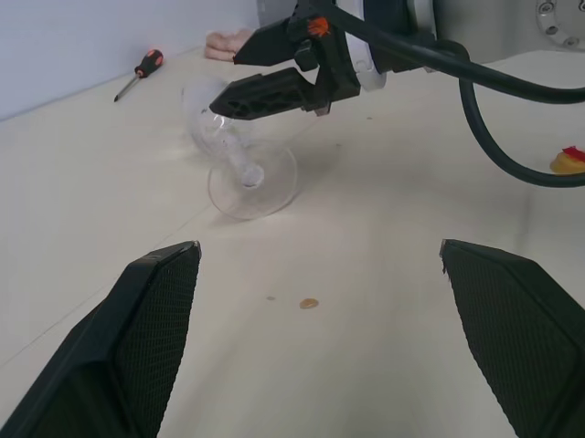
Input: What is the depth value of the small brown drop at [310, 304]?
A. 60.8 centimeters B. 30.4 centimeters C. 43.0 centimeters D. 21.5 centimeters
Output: D
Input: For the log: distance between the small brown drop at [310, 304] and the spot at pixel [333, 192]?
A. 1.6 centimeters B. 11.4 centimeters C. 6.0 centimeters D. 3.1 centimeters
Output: B
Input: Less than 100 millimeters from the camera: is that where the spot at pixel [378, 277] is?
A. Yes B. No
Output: B
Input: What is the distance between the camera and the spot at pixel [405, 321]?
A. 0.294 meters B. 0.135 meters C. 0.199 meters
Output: C
